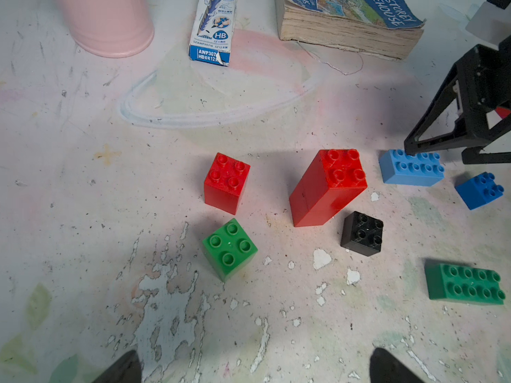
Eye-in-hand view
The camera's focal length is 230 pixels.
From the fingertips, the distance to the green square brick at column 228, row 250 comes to 9 cm.
